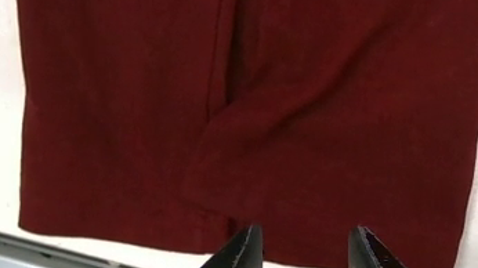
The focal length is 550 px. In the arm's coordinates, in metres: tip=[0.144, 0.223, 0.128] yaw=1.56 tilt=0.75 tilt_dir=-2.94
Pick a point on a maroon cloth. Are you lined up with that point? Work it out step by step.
Maroon cloth: at (263, 18)
Spot straight below the gripper: (352, 180)
Gap right in the picture ≈ -0.041 m
Gap up in the picture ≈ 0.074 m
Picture right, in the arm's axes = (cos(yaw), sin(yaw)) = (cos(1.56), sin(1.56)) = (0.011, 1.000)
Picture up, in the arm's axes = (-sin(yaw), cos(yaw)) = (-1.000, 0.011)
Move = gap right × picture right + gap up × picture up = -0.041 × (0.011, 1.000) + 0.074 × (-1.000, 0.011) = (-0.074, -0.040) m
Goal = tip + move = (0.144, 0.223) + (-0.074, -0.040) = (0.070, 0.183) m
Distance to move = √((-0.074)² + (-0.040)²) = 0.084 m
Lined up (within 0.02 m)? 0.084 ≥ 0.02, so no
